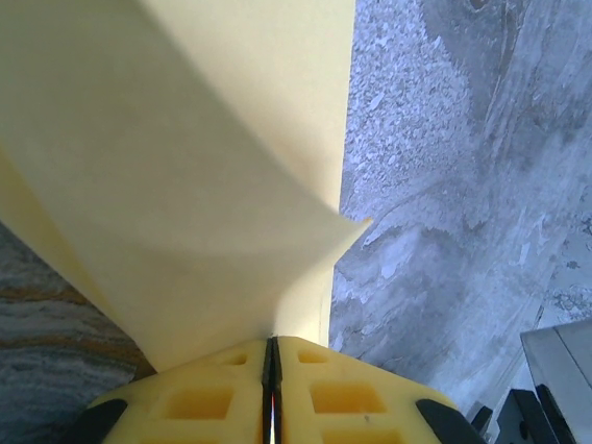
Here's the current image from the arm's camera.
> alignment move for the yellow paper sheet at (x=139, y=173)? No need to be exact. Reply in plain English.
The sideways and vertical offset from the gripper's axis to the yellow paper sheet at (x=139, y=173) is 2 centimetres left and 5 centimetres up.
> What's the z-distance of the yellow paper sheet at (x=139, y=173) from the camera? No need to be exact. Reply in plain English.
Measured from the camera, the yellow paper sheet at (x=139, y=173) is 6 centimetres away.
